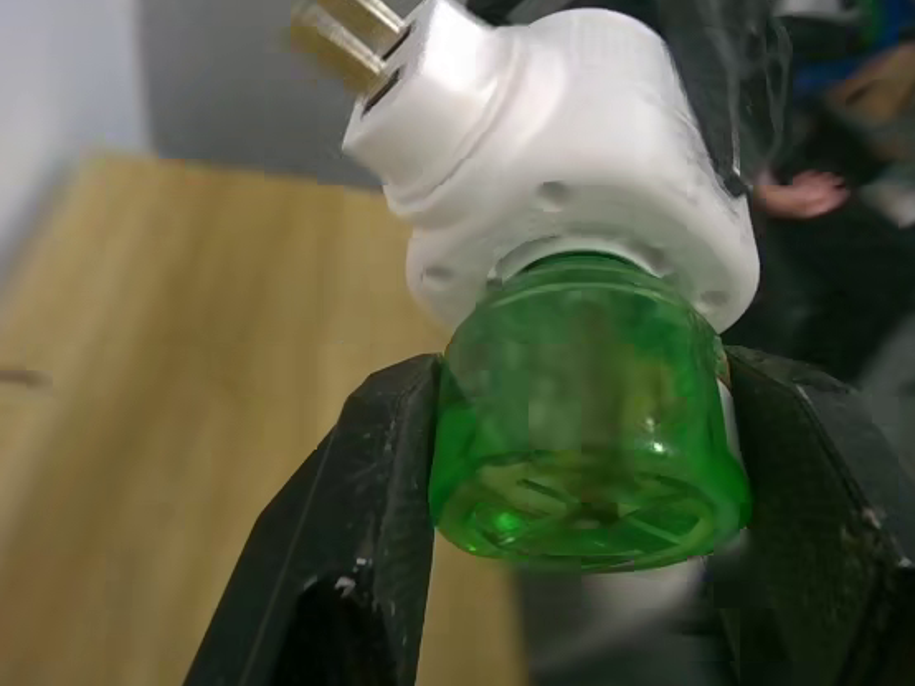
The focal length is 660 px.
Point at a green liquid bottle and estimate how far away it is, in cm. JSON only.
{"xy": [582, 425], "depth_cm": 7.2}
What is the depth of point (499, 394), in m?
0.078
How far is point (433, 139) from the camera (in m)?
0.094
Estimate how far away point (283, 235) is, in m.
0.469
